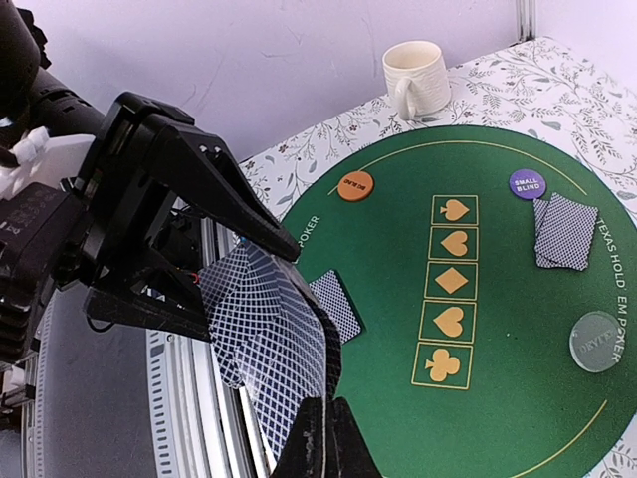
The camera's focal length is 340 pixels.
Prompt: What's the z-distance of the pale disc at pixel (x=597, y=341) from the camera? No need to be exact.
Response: Roughly 24 centimeters.

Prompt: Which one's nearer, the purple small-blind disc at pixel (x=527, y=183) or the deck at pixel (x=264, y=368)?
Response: The deck.

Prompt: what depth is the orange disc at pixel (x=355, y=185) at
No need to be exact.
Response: Roughly 45 centimeters.

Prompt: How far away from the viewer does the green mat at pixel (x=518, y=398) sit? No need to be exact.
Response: Roughly 25 centimeters.

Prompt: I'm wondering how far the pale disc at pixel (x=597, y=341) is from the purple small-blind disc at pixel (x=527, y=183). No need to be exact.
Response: Roughly 20 centimeters.

